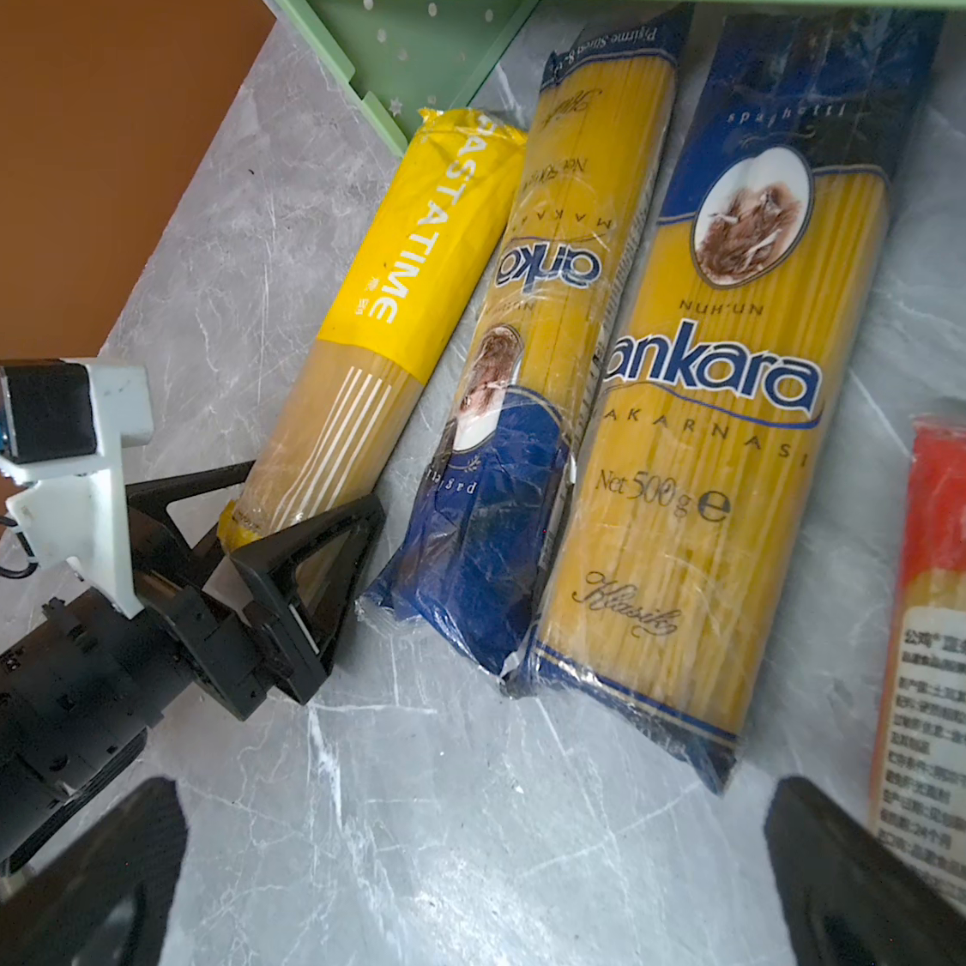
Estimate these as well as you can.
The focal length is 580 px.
The gap from the gripper tips to the yellow pasta pack at <739, 330> is around 16.3 centimeters.
The side-to-side move that centers the gripper on the blue-and-yellow cellophane ankara spaghetti pack at <464, 570> is 0.5 centimeters to the left.
To be level with the blue-and-yellow cellophane ankara spaghetti pack at <464, 570>, the gripper must still advance 11.3 centimeters.
